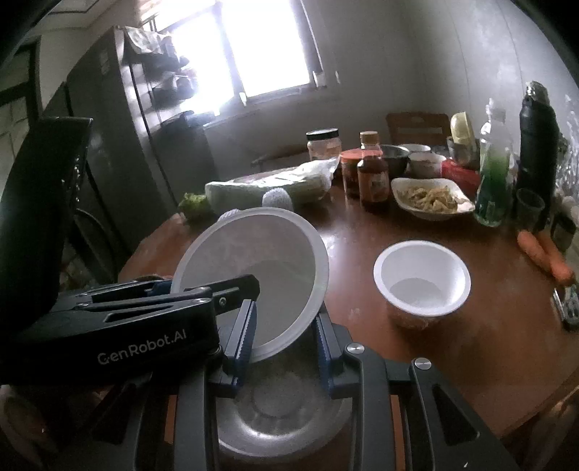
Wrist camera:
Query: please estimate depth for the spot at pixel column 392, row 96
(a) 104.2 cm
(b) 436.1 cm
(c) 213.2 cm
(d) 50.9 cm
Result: a
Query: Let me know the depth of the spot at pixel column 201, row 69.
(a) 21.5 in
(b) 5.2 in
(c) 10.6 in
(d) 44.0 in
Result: d
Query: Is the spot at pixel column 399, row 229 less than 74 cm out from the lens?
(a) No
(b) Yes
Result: b
